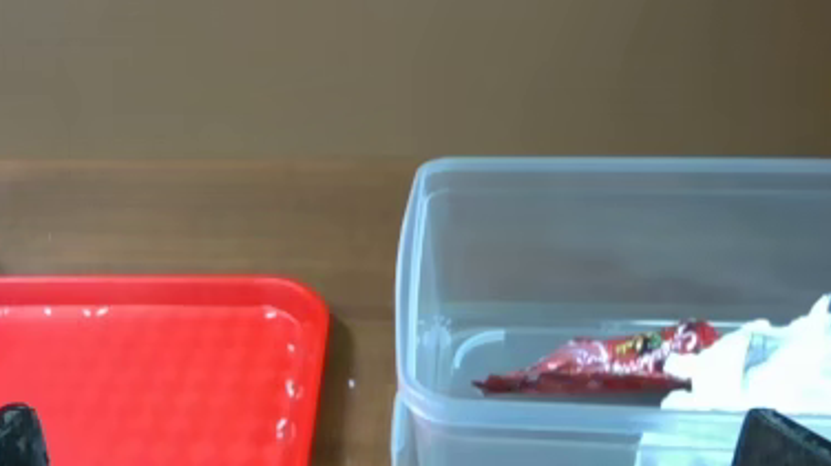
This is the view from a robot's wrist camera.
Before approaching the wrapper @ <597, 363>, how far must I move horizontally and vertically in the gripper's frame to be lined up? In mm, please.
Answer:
103 millimeters to the right, 162 millimeters down
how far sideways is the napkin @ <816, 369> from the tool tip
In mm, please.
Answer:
198 millimeters to the right
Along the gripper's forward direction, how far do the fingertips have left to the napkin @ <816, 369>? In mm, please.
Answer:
195 millimeters
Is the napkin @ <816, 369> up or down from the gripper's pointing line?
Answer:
down
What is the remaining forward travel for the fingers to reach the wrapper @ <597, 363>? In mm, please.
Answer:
217 millimeters
